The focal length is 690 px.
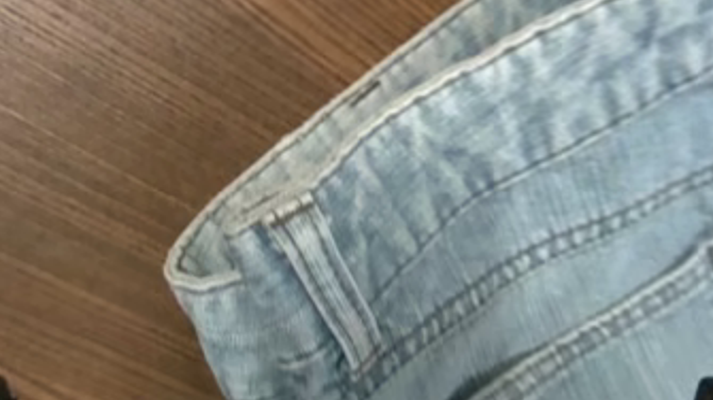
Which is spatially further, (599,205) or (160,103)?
(599,205)

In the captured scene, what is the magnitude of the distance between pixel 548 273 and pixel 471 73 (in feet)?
0.230

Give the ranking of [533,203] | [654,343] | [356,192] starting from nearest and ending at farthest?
[356,192]
[533,203]
[654,343]

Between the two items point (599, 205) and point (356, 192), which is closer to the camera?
point (356, 192)

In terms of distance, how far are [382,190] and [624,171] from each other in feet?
0.271

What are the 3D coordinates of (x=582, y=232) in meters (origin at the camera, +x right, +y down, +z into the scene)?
(0.072, 0.010, 0.220)

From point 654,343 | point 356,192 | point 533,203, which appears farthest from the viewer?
point 654,343

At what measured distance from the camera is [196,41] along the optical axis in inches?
7.84

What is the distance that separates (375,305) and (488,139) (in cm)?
5.9

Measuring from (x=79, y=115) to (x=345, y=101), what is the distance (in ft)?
0.249

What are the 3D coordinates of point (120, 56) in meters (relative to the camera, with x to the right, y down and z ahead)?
(-0.067, -0.041, 0.195)

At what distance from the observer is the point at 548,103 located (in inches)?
8.02

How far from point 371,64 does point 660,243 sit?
0.370ft

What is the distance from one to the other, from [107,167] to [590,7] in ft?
0.483

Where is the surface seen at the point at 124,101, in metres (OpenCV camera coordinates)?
(-0.066, -0.028, 0.197)

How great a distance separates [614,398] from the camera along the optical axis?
23.2 centimetres

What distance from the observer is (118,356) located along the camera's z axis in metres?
0.208

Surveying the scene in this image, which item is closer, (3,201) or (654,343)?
(3,201)

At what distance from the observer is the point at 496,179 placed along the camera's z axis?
20.7 cm

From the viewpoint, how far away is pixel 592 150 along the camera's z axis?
0.214 meters

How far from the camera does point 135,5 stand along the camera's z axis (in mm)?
194

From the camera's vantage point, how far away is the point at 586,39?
7.86 inches

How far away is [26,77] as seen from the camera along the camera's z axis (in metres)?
0.190
